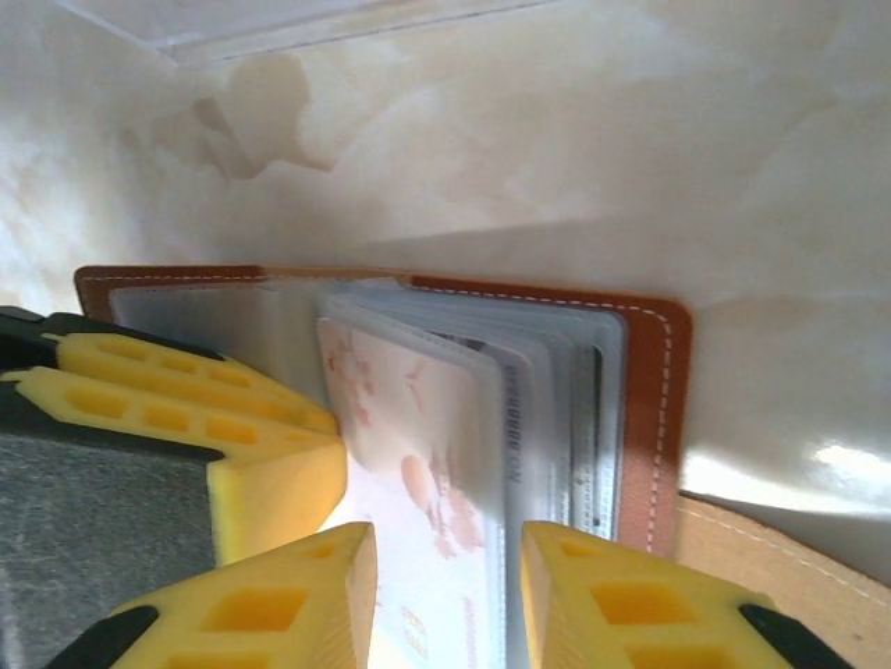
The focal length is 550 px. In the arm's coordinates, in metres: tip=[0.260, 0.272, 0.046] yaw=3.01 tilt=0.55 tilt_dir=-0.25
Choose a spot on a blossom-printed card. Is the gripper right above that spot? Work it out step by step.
Blossom-printed card: at (407, 404)
Going straight down, the gripper lands at: (490, 497)
Error right in the picture ~ -0.020 m
Error up in the picture ~ 0.013 m
Picture right, in the arm's axes = (cos(yaw), sin(yaw)) = (cos(3.01), sin(3.01)) = (-0.991, 0.131)
Picture up, in the arm's axes = (-sin(yaw), cos(yaw)) = (-0.131, -0.991)
Move = error right * picture right + error up * picture up = -0.020 * (-0.991, 0.131) + 0.013 * (-0.131, -0.991) = (0.018, -0.016) m
Target = tip + move = (0.260, 0.272) + (0.018, -0.016) = (0.278, 0.256) m
Distance to move = sqrt(0.018**2 + (-0.016)**2) = 0.024 m
Lined up (within 0.02 m)? 0.024 >= 0.02, so no
